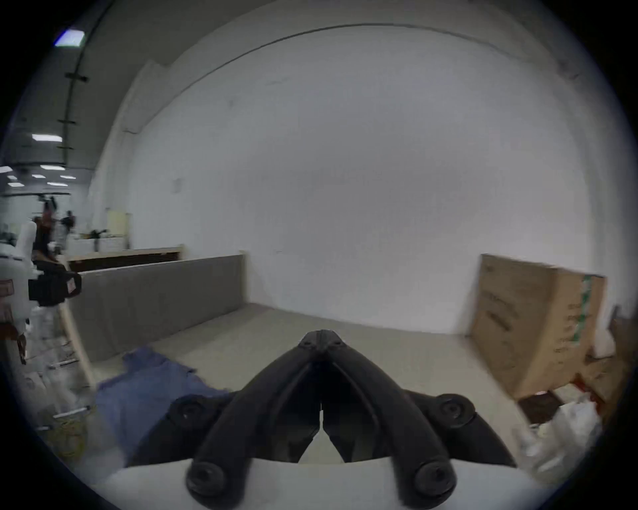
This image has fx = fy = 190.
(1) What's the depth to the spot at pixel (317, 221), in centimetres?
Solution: 106.1cm
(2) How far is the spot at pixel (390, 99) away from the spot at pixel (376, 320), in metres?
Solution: 1.355m
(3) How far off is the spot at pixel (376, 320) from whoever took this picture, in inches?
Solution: 40.1in
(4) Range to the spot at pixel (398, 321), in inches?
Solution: 38.3in
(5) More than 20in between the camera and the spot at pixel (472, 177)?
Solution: yes
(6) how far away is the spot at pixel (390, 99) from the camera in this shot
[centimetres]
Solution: 84.4cm
